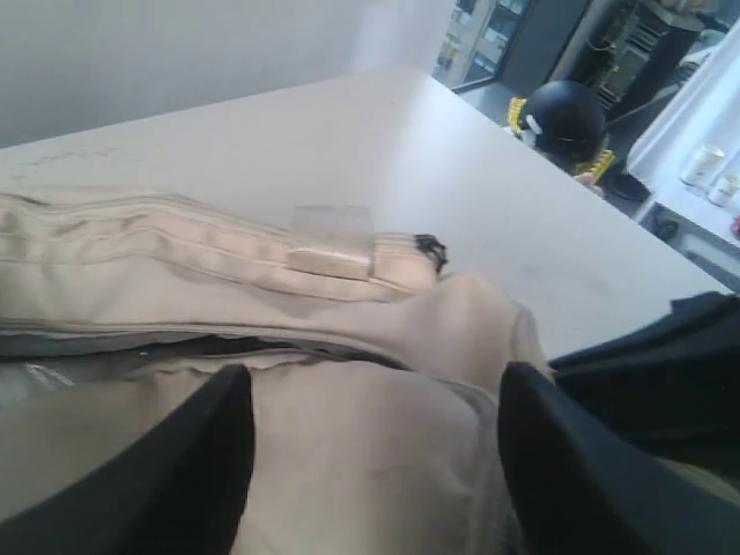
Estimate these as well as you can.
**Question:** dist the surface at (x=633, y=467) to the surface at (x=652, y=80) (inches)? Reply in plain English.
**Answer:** Going straight from the surface at (x=633, y=467) to the surface at (x=652, y=80) covers 85.9 in.

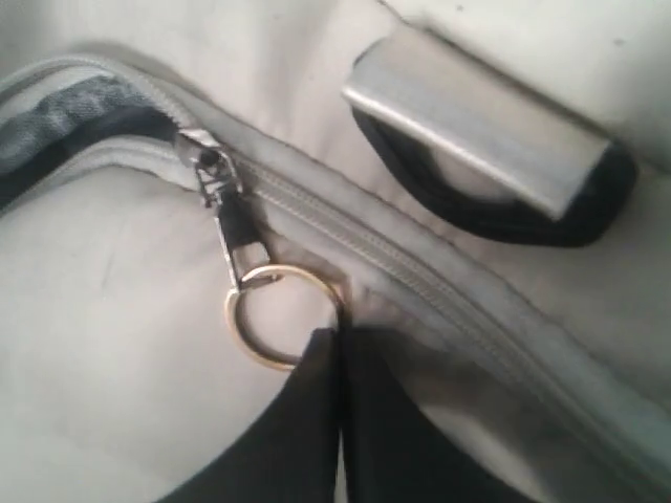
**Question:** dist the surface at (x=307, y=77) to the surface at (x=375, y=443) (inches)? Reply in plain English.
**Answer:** Going straight from the surface at (x=307, y=77) to the surface at (x=375, y=443) covers 3.3 in.

